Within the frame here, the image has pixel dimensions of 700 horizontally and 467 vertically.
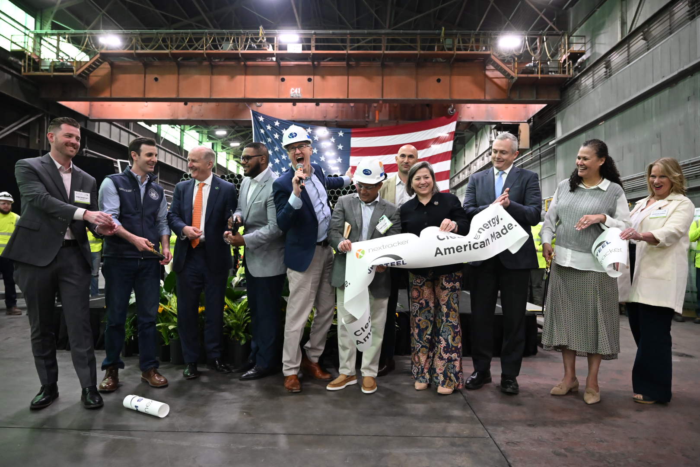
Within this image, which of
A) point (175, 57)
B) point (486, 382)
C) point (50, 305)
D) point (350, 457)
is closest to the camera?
point (350, 457)

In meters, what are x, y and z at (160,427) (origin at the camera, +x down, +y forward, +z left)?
(1.06, 2.37, 1.04)

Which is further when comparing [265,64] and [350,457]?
[265,64]

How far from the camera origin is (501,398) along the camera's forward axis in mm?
2840

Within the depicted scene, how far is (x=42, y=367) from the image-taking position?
2641mm

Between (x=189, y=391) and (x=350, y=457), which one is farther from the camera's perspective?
(x=189, y=391)

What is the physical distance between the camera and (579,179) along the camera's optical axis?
2949 millimetres

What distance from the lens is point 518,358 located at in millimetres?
2951

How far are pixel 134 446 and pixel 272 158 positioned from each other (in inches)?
239

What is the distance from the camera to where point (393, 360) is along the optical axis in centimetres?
351

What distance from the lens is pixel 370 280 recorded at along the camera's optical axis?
2.77 metres

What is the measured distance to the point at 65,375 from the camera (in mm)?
3273

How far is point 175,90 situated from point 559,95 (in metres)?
9.74

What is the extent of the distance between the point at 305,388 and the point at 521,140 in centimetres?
1154

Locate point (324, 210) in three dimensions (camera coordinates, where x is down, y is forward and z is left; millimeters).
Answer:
(-169, 3223, 192)

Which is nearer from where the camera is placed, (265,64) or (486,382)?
(486,382)

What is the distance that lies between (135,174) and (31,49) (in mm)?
11355

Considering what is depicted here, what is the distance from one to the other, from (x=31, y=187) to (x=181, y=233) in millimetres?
972

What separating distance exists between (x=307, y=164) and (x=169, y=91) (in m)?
9.02

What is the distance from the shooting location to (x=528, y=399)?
285cm

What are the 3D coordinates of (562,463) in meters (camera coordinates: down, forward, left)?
(1.05, 1.98, -0.97)

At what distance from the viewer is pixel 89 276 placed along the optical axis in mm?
2730

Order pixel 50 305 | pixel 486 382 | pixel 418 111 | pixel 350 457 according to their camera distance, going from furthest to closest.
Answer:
pixel 418 111, pixel 486 382, pixel 50 305, pixel 350 457
